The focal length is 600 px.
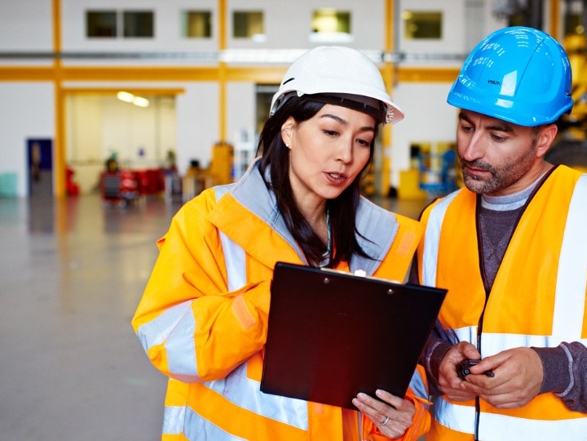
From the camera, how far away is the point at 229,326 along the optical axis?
4.29 ft

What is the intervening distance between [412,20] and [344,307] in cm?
1966

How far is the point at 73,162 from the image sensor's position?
22166mm

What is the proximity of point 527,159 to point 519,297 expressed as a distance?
1.16ft

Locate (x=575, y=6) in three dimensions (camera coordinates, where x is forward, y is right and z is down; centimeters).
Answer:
(1827, 883, -669)

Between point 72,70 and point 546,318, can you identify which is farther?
point 72,70

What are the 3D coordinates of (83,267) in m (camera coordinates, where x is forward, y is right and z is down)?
(7.42, -2.54, 0.57)

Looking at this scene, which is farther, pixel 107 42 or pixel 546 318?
pixel 107 42

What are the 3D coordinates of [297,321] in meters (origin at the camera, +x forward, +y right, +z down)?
(1.21, 0.01, 0.20)

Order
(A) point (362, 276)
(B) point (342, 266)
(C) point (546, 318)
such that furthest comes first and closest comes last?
(B) point (342, 266) → (C) point (546, 318) → (A) point (362, 276)

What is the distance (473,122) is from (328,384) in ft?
2.48

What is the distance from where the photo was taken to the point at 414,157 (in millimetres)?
19537

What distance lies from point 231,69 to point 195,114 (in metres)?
1.93

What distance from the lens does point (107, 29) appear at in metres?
19.9

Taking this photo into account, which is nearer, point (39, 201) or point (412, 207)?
point (412, 207)

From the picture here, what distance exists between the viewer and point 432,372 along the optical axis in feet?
4.98

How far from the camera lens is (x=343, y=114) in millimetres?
1501

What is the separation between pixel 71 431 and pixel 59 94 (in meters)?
19.0

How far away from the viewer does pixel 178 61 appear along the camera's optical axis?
1972 cm

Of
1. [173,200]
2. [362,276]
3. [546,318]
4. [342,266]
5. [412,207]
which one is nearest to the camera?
[362,276]

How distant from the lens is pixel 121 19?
778 inches

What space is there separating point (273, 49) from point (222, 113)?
2655 millimetres

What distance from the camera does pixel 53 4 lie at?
19.9 metres
